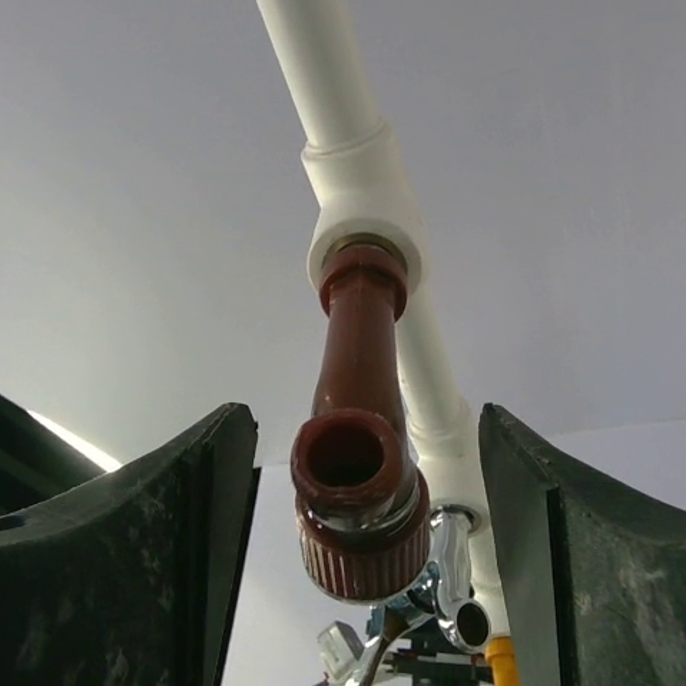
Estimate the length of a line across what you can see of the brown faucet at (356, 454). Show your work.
Physical size ≈ 9.9 cm
Edges: (336, 252), (371, 601)
Apparent size = √((371 - 336)² + (601 - 252)²) = 351 px
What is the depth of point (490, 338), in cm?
78.8
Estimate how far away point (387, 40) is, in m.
0.480
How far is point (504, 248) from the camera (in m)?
0.656
